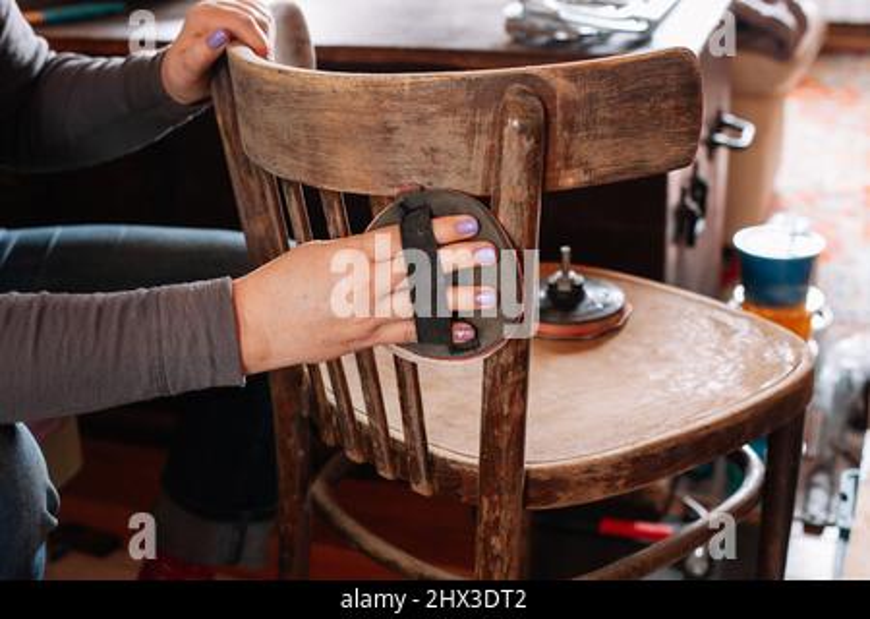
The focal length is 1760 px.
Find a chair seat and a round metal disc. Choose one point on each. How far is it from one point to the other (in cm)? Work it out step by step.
Chair seat: pixel (619, 397), depth ≈ 161.4 cm
Round metal disc: pixel (588, 308), depth ≈ 172.7 cm
Gap across the image ≈ 8.4 cm
Depth gap = 172.7 - 161.4 = 11.3 cm
Distance = √(gap across the image² + depth gap²) = √(8.4² + 11.3²) = 14.1 cm
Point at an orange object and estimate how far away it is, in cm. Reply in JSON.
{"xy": [785, 318], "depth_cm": 216.1}
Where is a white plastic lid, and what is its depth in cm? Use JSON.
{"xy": [780, 242], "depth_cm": 216.8}
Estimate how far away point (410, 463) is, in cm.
152.8
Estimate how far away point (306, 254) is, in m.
1.368
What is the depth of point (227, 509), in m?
1.872
